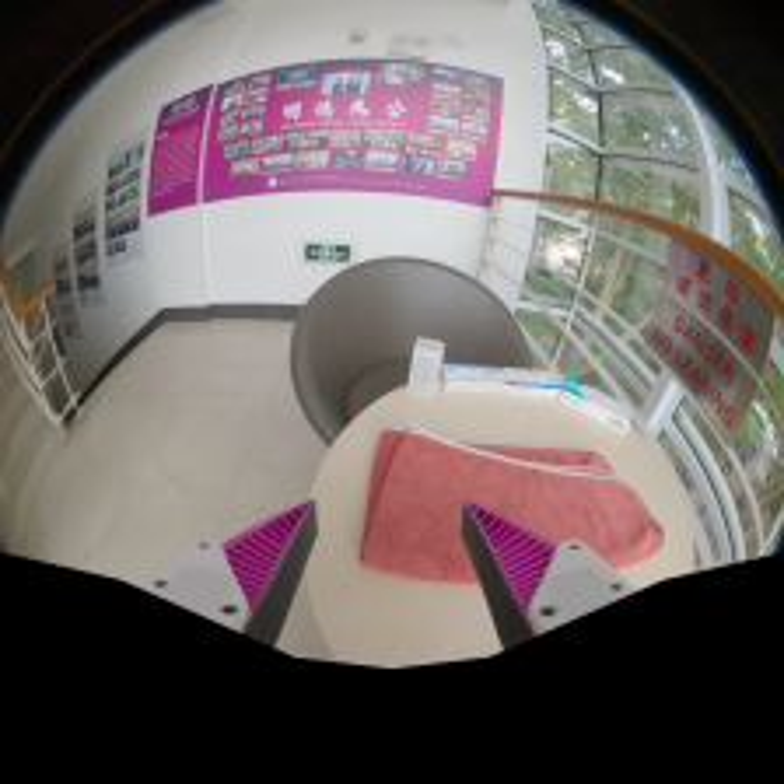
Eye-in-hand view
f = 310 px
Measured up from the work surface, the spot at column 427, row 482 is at 2 centimeters.
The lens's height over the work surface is 28 centimeters.
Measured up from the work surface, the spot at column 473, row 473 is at 2 centimeters.
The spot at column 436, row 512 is 2 centimeters above the work surface.
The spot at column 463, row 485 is 2 centimeters above the work surface.
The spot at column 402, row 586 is 0 centimeters above the work surface.
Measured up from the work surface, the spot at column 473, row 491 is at 2 centimeters.
